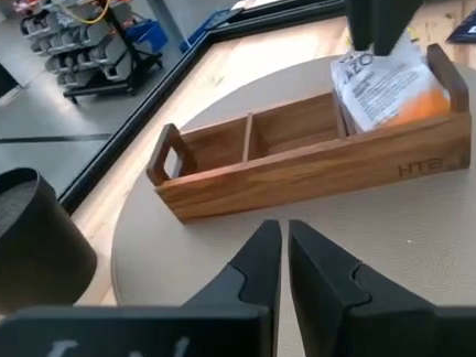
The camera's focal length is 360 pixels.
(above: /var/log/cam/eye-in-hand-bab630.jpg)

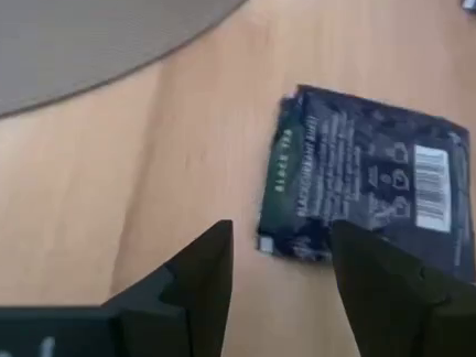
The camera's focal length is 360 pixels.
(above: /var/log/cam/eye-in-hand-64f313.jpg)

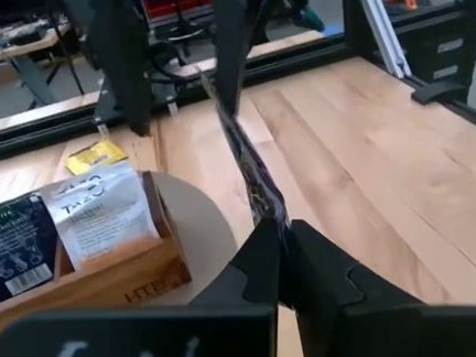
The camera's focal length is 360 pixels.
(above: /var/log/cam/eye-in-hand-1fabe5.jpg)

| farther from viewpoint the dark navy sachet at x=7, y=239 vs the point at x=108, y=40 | the dark navy sachet at x=7, y=239 |
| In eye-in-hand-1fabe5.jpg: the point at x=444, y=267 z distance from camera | 242 millimeters |
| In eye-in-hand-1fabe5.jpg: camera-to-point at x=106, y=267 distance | 247 millimeters |
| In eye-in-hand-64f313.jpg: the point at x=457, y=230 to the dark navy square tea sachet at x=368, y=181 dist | 35 millimeters |
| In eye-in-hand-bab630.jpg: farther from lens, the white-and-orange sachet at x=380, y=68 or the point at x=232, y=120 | the point at x=232, y=120 |
